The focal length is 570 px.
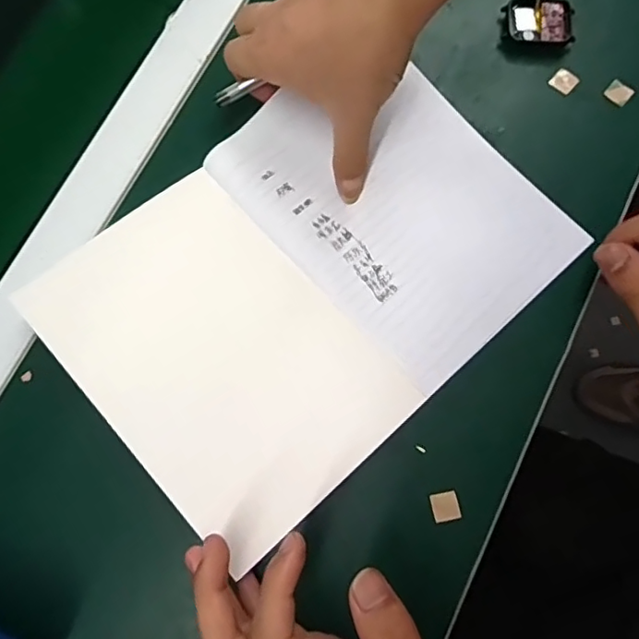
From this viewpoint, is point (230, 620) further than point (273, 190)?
No

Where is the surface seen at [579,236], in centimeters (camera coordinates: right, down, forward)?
(16.5, -5.2, 36.0)

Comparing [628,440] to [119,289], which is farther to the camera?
[628,440]

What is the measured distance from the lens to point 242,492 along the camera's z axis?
12.79 inches

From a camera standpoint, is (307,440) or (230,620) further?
(307,440)

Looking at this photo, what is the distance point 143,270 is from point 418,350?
19.2 centimetres

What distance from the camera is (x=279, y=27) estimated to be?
305 mm

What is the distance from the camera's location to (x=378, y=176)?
377 mm

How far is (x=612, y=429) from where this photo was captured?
997 millimetres

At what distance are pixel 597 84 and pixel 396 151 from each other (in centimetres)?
14.9

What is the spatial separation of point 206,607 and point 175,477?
0.254ft

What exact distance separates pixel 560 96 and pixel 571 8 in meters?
0.064

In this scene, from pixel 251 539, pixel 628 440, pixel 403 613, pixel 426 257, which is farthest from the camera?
pixel 628 440

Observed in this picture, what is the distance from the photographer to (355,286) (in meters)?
0.357

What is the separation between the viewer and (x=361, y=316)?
352mm

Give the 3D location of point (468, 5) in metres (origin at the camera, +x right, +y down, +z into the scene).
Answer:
(0.108, -0.228, 0.412)

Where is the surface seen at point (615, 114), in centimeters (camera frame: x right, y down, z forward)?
(20.1, -13.9, 38.5)

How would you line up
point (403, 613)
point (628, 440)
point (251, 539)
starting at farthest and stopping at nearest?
point (628, 440) > point (251, 539) > point (403, 613)

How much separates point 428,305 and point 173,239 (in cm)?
18.4

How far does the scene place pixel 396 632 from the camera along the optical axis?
0.240m

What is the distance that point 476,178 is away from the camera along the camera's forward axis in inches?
14.73

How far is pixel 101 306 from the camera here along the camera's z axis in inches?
14.18

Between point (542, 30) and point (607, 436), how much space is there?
0.818m
